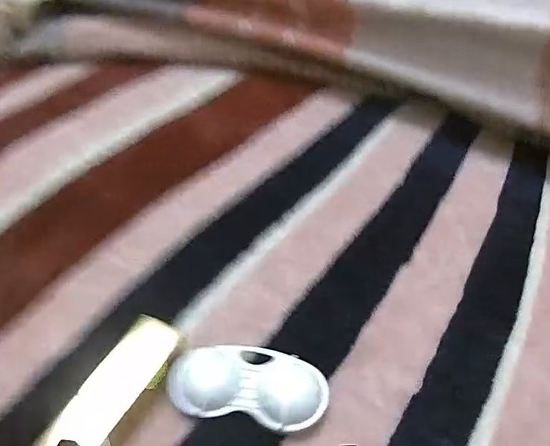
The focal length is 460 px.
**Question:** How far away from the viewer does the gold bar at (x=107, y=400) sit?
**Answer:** 0.151 metres.

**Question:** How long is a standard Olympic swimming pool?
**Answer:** 50 metres

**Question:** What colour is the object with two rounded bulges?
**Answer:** It is a whitish grey.

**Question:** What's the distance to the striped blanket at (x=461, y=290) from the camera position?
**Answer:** It's 0.222 metres away.

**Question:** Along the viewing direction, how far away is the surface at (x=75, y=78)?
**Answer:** The camera is 0.416 metres from the surface at (x=75, y=78).

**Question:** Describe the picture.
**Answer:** A pale plastic piece with two rounded bulges lies beside a shiny yellowish bar on a striped, soft-looking fabric.

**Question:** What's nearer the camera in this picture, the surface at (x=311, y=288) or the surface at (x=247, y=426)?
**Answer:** The surface at (x=247, y=426) is nearer.

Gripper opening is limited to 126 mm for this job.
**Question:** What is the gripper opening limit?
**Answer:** The gripper opening limit is 126 mm.

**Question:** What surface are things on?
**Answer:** A striped blanket

